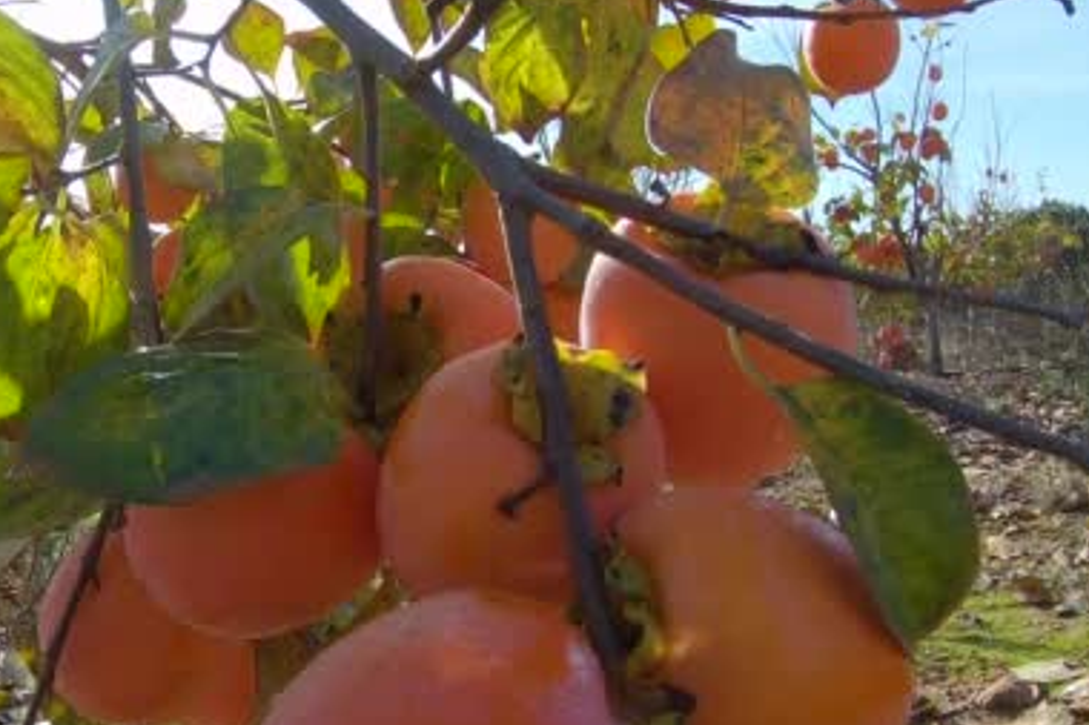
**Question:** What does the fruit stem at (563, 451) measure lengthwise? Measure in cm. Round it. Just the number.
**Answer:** 13

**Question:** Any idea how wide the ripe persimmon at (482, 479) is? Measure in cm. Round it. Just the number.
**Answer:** 6

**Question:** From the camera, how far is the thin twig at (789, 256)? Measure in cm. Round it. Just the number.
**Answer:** 63

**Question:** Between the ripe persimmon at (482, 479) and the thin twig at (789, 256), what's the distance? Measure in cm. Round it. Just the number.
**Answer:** 11

